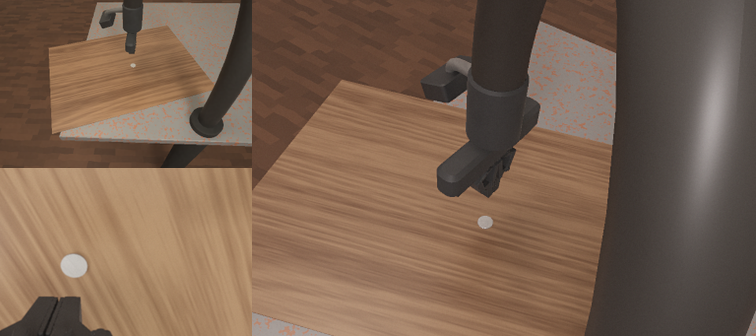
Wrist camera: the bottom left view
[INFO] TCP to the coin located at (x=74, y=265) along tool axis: 6 cm
